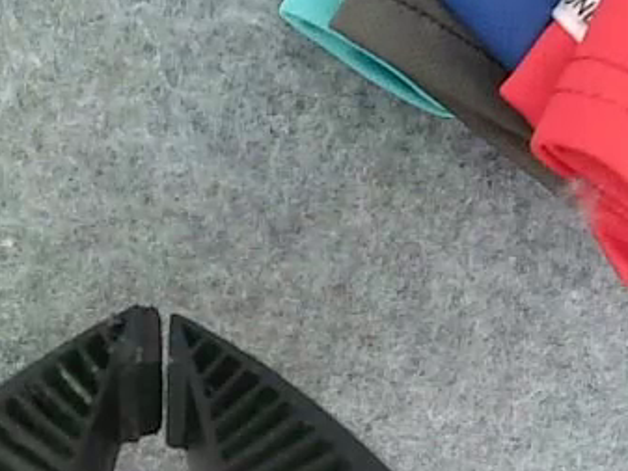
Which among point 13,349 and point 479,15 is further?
point 13,349

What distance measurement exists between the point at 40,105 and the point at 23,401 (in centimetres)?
11.3

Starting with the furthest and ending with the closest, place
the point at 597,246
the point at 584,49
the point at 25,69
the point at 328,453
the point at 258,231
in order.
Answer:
the point at 597,246, the point at 258,231, the point at 25,69, the point at 584,49, the point at 328,453

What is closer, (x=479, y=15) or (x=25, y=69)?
(x=479, y=15)

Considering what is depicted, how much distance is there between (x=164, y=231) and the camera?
0.713 feet

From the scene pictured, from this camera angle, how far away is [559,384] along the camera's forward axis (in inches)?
10.20

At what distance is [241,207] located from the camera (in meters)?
0.22

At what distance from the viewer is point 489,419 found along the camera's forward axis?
0.26m

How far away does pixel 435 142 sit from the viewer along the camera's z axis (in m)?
0.23

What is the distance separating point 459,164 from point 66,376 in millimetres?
144

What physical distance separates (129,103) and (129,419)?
0.345 feet

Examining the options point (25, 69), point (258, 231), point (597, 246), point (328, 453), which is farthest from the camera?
point (597, 246)

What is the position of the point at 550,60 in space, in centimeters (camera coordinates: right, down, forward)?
(4.4, -3.3, 16.3)

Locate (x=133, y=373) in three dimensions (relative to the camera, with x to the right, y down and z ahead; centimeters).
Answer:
(-2.6, 2.0, 12.0)

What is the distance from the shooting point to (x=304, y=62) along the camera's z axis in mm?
214

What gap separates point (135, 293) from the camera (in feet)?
0.72

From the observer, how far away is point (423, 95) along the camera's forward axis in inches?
7.98

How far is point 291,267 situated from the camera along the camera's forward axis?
0.750 ft

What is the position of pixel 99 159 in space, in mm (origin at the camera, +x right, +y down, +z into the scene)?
(-54, -19, 208)

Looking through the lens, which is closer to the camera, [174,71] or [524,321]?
[174,71]

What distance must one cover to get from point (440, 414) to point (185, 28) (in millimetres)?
132

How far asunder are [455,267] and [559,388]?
0.05 m

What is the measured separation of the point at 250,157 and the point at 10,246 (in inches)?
2.60
